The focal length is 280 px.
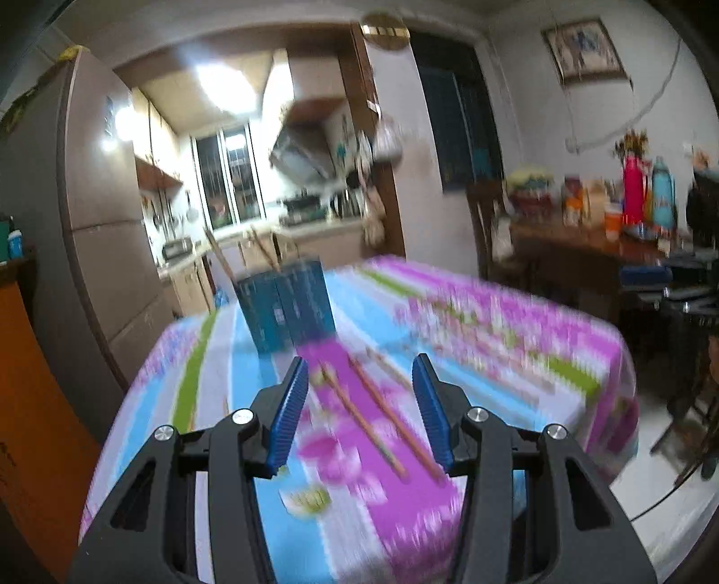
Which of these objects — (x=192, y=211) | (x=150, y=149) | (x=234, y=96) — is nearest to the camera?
(x=150, y=149)

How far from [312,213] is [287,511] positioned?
7.111ft

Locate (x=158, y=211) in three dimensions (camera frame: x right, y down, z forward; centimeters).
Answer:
(-237.5, -100.1, 247.7)

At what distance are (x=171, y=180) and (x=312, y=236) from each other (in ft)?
6.834

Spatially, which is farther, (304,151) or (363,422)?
(304,151)

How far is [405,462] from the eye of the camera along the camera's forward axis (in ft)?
0.721

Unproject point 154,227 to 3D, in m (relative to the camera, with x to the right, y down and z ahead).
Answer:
(-2.278, -0.763, 2.343)

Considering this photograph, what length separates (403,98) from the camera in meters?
1.341

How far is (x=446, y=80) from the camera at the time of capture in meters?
1.496

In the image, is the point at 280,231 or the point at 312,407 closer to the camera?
the point at 312,407

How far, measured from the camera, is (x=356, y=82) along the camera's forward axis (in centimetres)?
131.0

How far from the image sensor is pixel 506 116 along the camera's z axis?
68.12 inches

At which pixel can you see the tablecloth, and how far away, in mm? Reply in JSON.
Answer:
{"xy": [517, 342], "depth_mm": 348}

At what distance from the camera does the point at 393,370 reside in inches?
14.08

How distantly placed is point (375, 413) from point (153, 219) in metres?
3.255

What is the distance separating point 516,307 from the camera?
44.0 cm

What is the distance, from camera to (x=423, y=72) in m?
1.401

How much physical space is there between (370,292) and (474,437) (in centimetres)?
58.8
